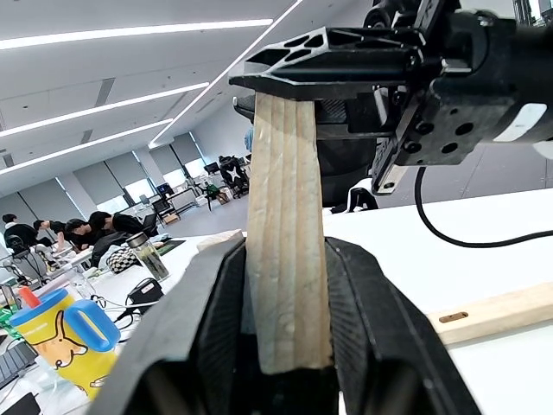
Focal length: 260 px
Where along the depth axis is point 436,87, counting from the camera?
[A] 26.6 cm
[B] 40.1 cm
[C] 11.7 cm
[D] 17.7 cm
[C]
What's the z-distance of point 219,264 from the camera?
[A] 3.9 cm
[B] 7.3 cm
[B]
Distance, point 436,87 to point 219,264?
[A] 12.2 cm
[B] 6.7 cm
[A]
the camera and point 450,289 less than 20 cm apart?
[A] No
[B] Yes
[A]
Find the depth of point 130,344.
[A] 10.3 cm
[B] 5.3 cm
[B]
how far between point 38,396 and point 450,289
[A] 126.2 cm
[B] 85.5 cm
[B]
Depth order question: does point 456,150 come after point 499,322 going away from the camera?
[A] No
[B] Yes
[A]
